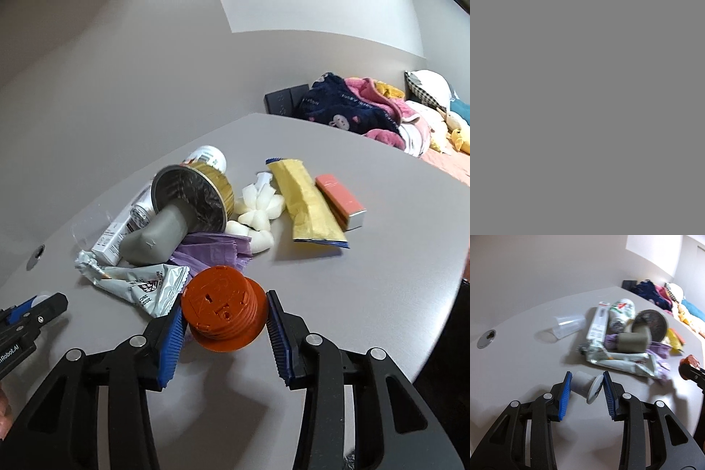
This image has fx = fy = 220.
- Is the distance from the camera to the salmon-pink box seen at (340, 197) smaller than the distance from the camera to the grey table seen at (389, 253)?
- nope
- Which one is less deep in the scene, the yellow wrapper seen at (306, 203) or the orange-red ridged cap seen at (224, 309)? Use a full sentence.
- For the yellow wrapper seen at (306, 203) versus the orange-red ridged cap seen at (224, 309), closer to the camera is the orange-red ridged cap.
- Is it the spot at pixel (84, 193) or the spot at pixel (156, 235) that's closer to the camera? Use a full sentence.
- The nearer to the camera, of the spot at pixel (84, 193) and the spot at pixel (156, 235), is the spot at pixel (156, 235).
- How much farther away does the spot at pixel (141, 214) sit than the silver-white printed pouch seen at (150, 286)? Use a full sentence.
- Relative to the silver-white printed pouch seen at (150, 286), the spot at pixel (141, 214) is further back by 0.034 metres.
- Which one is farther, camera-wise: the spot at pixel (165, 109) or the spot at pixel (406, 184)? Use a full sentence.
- Between the spot at pixel (165, 109) and the spot at pixel (406, 184), the greater distance from the camera belongs to the spot at pixel (165, 109).
